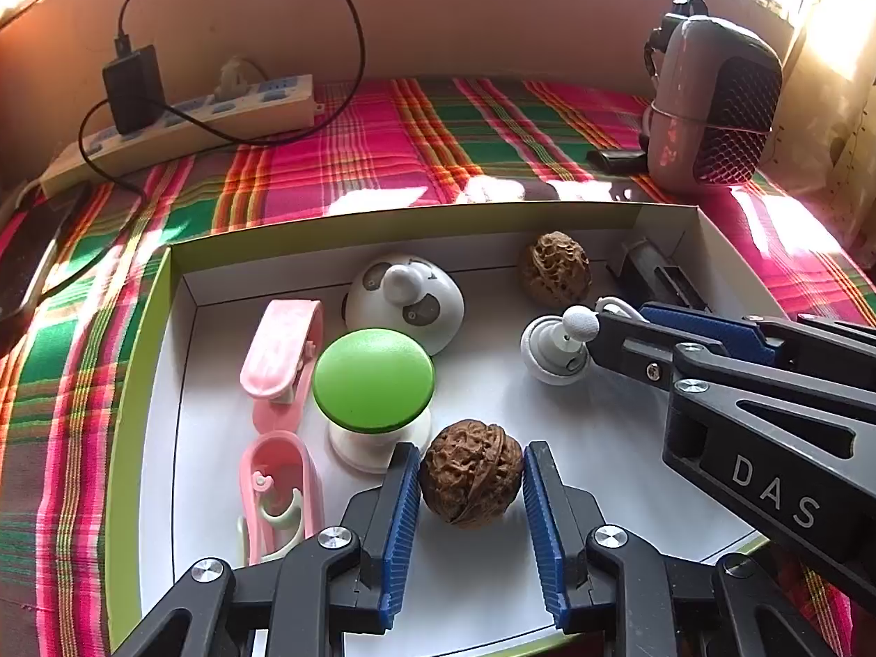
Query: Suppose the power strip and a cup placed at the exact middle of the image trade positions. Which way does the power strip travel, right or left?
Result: right
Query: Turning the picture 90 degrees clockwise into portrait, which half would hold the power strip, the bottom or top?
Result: top
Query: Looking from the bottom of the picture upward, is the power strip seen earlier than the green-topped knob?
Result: no
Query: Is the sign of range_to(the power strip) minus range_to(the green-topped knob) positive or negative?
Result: positive
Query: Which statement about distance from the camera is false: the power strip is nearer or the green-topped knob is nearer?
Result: the power strip is nearer
